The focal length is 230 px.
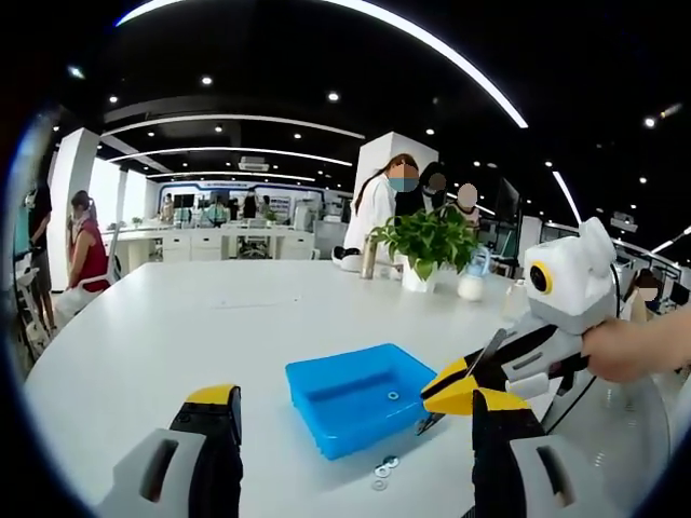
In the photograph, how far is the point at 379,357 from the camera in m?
0.321

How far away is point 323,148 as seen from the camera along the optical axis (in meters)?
4.075

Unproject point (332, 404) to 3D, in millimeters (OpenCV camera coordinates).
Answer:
(-34, 159, 259)

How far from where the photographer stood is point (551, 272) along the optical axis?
0.390 ft

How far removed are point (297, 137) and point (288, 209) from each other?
1.801 m

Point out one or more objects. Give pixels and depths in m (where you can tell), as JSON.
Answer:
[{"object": "washers", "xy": [381, 468], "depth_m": 0.171}, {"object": "tweezers", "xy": [489, 351], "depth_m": 0.157}, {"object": "blue container", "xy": [347, 428]}]

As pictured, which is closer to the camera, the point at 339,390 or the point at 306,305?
the point at 339,390

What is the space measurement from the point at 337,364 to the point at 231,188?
5769 millimetres

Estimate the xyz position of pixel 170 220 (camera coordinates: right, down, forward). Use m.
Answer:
(-3.916, -1.236, 3.384)

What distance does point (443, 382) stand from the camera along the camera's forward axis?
167mm

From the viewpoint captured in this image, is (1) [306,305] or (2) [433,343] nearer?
(2) [433,343]

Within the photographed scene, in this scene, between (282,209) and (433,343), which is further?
(282,209)

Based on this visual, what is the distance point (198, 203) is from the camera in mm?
4024

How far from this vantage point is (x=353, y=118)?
108.02 inches

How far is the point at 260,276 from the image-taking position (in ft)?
2.532

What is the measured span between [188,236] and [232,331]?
2.248 metres

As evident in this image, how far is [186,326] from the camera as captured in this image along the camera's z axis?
1.191 ft

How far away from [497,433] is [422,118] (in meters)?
3.388
